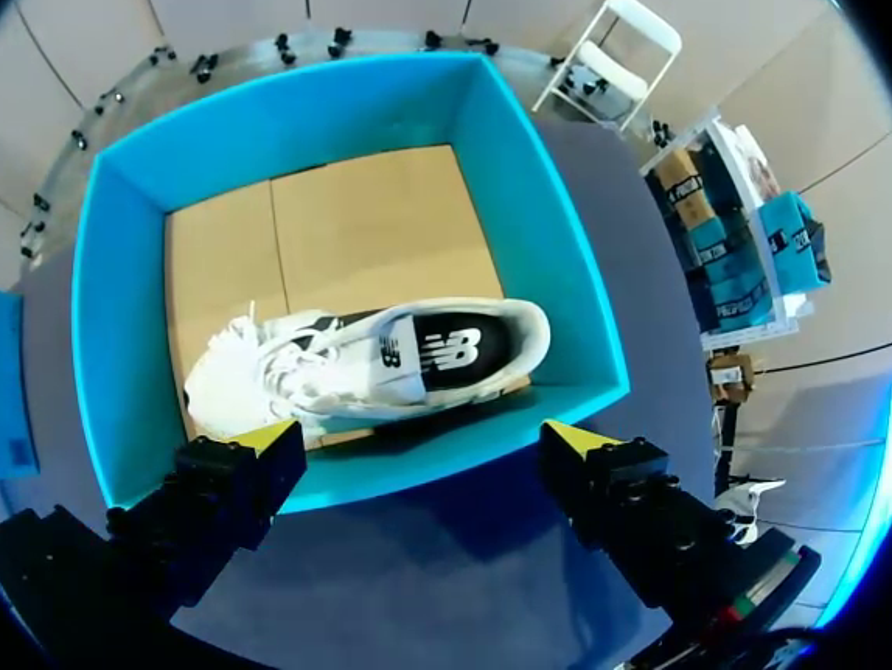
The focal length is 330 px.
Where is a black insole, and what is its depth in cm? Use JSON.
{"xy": [465, 347], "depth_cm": 26.3}
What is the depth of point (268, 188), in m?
0.313
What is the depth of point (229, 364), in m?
0.199
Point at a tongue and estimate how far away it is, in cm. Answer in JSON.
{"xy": [381, 366], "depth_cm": 19.0}
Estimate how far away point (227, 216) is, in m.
0.300
